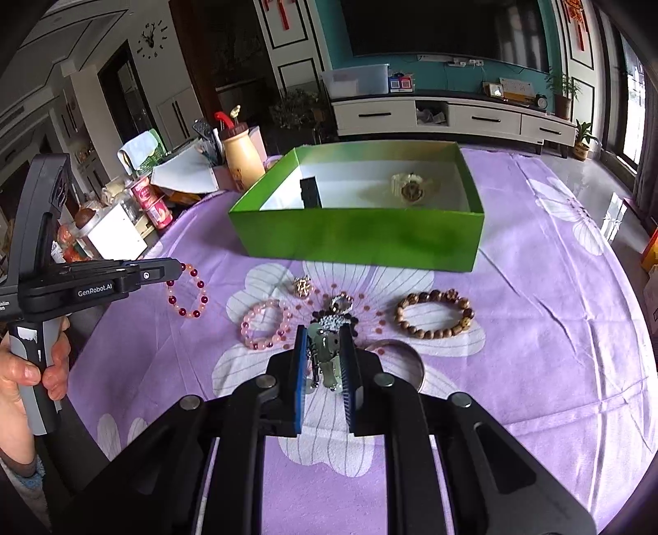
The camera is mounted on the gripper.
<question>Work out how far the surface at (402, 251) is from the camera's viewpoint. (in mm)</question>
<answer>246</answer>
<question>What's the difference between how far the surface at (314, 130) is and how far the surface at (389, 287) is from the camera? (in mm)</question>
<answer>1347</answer>
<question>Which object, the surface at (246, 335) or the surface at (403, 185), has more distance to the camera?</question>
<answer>surface at (403, 185)</answer>
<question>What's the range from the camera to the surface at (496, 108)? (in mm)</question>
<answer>1228</answer>
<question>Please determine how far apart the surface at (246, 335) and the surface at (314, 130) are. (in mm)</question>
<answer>1709</answer>
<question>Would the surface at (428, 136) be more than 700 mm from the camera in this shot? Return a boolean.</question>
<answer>true</answer>
